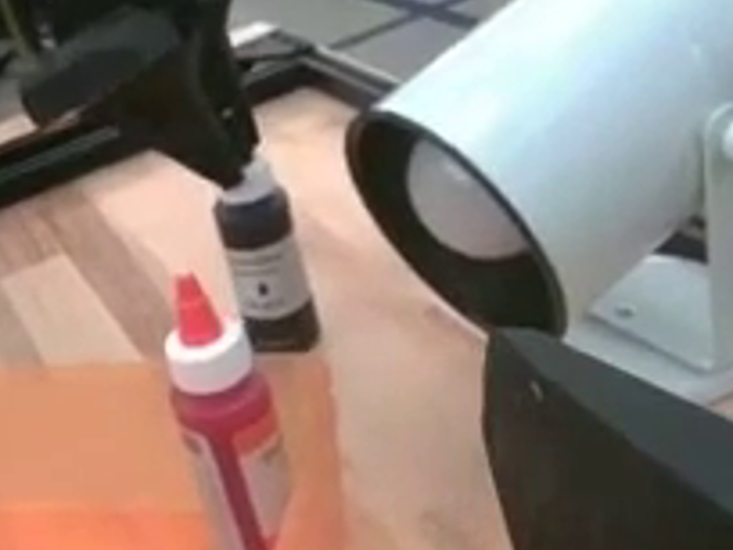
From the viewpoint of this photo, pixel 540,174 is 0.40 m away.
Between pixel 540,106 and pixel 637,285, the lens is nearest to pixel 540,106.
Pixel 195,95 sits 0.49 m from the camera.
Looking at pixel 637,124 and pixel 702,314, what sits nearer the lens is pixel 637,124.
